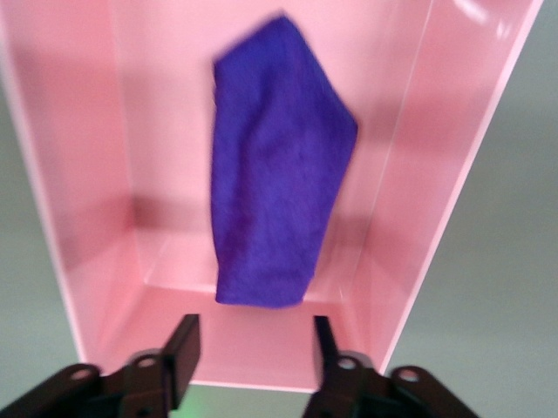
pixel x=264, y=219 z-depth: 27.8cm
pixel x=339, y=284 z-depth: 35.3cm
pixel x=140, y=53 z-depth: 24.2cm
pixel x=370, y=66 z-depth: 25.0cm
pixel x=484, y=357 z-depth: 41.3cm
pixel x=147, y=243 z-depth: 32.5cm
